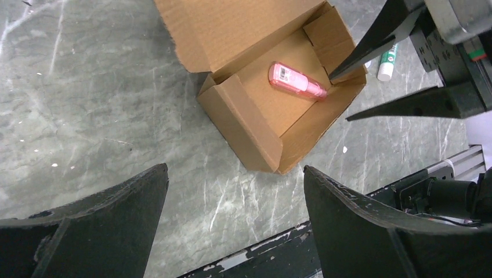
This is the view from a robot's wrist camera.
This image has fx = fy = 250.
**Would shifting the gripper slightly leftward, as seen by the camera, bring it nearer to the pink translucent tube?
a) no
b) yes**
a

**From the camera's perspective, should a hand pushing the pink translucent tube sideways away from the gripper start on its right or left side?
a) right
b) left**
b

